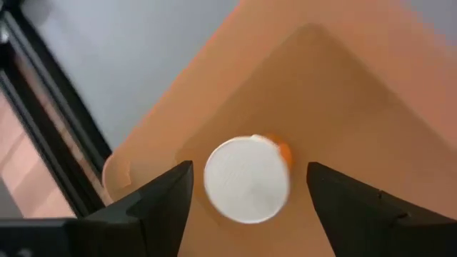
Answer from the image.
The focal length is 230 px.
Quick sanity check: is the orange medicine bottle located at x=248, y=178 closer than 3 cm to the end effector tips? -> Yes
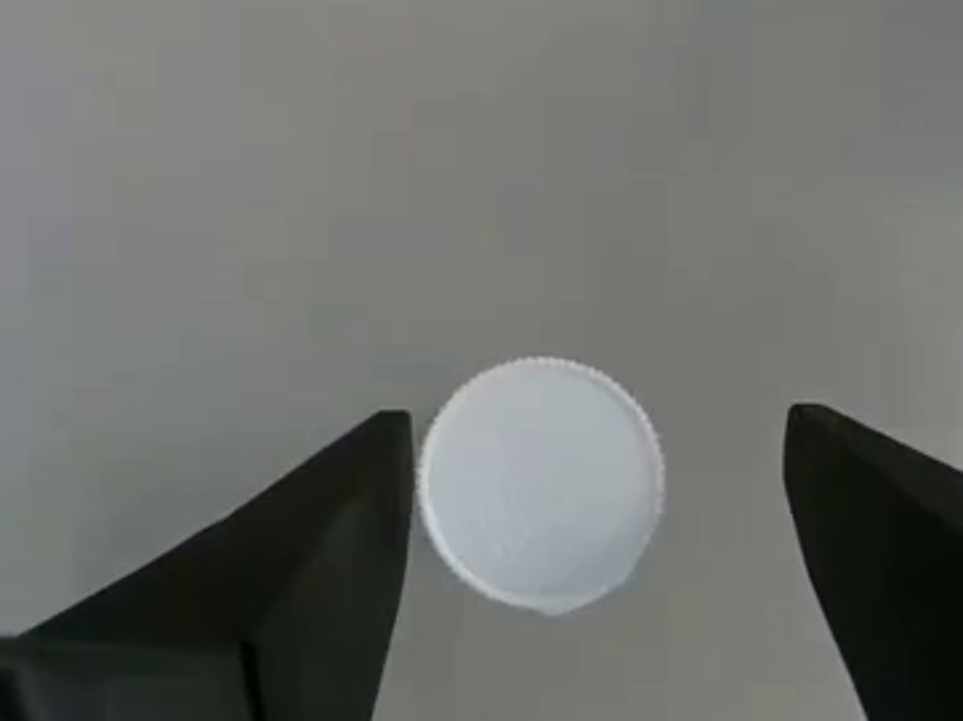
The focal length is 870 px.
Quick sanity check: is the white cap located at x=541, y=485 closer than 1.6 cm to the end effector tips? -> No
